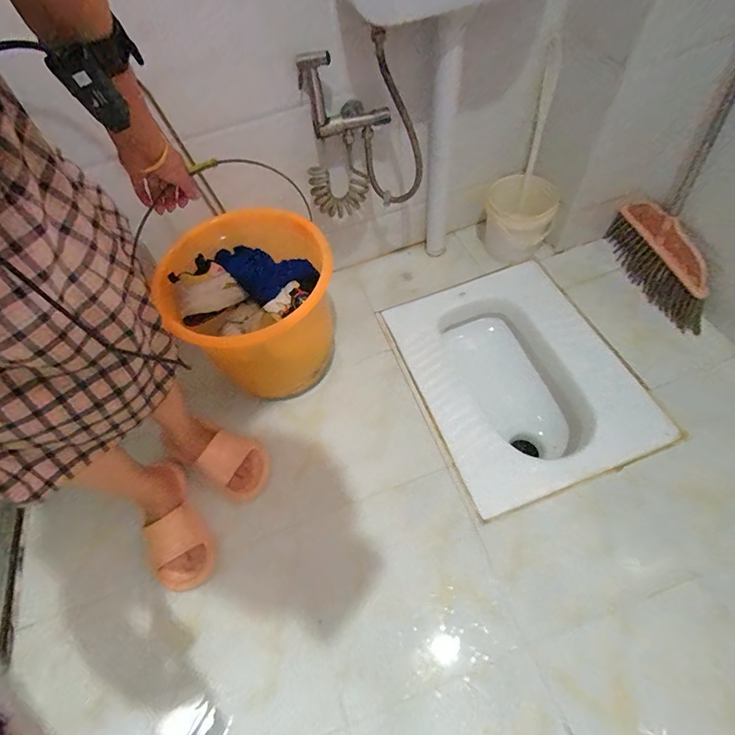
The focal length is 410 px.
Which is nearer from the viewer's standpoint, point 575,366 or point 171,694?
point 171,694

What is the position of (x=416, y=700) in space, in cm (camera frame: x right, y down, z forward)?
(7.4, 50.5, 63.7)

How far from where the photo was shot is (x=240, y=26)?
0.669m

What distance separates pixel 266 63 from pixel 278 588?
3.070 feet

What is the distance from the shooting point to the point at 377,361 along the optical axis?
0.943m

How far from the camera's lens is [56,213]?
41.9 cm

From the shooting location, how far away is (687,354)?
94.8 cm

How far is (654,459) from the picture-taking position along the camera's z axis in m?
0.797

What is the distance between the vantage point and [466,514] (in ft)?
2.473

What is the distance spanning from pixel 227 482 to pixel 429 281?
0.697 m

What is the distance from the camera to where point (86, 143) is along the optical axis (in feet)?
2.303

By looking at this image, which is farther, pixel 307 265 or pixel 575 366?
pixel 575 366

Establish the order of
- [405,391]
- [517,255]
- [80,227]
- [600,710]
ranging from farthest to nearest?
1. [517,255]
2. [405,391]
3. [600,710]
4. [80,227]

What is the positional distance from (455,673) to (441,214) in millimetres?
956

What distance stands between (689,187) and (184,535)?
1205 mm

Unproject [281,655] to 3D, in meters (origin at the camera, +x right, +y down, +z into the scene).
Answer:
(-0.145, 0.482, 0.694)

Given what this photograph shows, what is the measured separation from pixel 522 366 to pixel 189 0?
99.0 cm

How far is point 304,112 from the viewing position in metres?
0.729

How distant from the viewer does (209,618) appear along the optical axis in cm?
72.9

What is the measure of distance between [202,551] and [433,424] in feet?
1.611

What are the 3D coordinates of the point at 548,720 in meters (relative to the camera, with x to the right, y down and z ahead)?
(0.259, 0.505, 0.605)

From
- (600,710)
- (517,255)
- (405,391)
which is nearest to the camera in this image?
(600,710)
